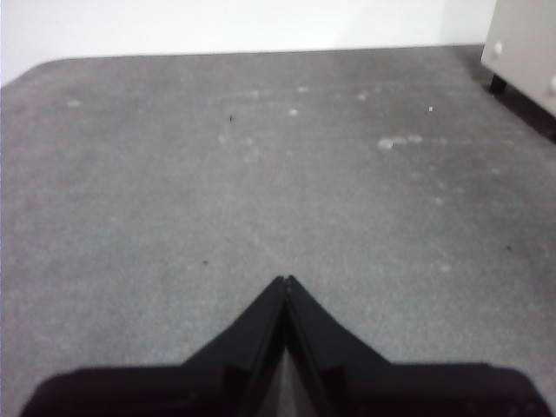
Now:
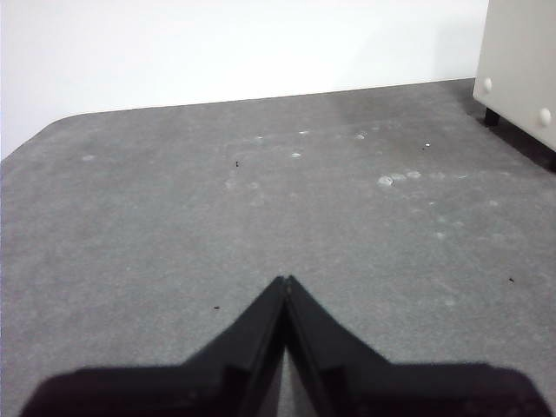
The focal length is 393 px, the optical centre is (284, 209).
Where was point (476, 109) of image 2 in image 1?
[483, 75]
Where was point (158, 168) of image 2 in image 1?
[147, 118]
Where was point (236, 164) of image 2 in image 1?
[230, 119]
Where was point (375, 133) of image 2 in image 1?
[377, 94]
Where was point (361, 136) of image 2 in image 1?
[363, 97]
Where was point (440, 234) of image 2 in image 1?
[439, 200]
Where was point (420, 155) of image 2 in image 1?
[422, 119]
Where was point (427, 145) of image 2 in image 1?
[431, 109]
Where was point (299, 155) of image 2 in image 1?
[297, 112]
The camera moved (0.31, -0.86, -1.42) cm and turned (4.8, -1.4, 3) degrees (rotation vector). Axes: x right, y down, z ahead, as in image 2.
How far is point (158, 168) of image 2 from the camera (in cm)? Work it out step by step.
In image 1: (147, 118)
Lens distortion: small
Without the rotation = (147, 118) rotated by (-4.8, 1.4, -3) degrees = (156, 160)
Parallax in y = 160 - 168 = -8 px, too small to triangulate
Depth ≈ 50.3 cm
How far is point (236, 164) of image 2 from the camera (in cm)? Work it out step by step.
In image 1: (230, 119)
Lens distortion: small
Without the rotation = (230, 119) rotated by (-4.8, 1.4, -3) degrees = (237, 156)
Parallax in y = 156 - 164 = -8 px, too small to triangulate
Depth ≈ 49.9 cm
